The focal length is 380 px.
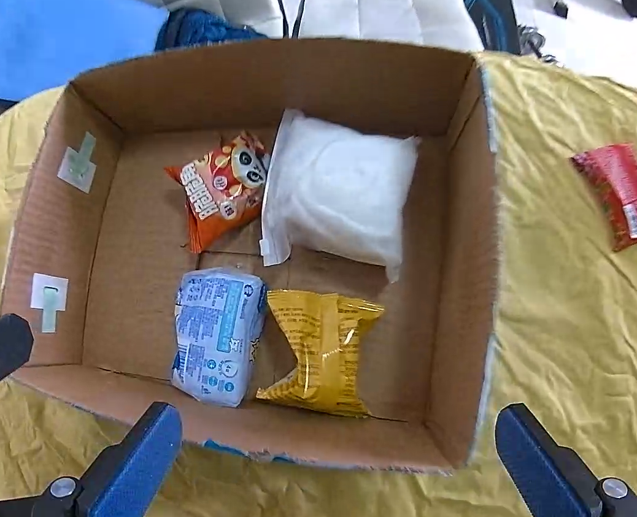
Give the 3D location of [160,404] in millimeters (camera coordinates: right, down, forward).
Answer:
(-49, 43, 103)

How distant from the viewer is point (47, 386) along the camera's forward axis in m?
0.204

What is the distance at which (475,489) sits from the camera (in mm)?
236

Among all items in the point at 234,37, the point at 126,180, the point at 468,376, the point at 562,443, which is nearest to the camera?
the point at 468,376

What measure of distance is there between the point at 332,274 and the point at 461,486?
19.6 centimetres

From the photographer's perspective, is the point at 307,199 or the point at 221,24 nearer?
the point at 307,199

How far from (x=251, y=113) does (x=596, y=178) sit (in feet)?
1.036

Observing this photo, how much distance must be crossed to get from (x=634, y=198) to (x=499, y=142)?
141mm

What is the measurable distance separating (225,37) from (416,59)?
664 millimetres

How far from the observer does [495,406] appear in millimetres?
252

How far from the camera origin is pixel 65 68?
510mm

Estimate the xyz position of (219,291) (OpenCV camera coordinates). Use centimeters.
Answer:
(-7.0, 2.3, 26.2)

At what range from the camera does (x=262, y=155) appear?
304 millimetres

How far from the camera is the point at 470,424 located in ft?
0.546

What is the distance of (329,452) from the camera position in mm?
178

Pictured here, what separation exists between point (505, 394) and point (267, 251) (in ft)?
0.691

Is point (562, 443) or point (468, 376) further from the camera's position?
point (562, 443)

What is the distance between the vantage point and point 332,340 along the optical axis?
239mm

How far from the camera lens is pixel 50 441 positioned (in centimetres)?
28.2

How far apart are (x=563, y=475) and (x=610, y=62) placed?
1.762 metres

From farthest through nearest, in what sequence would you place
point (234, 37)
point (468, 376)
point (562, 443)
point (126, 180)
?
point (234, 37) → point (126, 180) → point (562, 443) → point (468, 376)

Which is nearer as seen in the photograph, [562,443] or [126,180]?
[562,443]

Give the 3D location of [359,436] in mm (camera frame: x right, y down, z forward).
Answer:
(24, 107, 210)
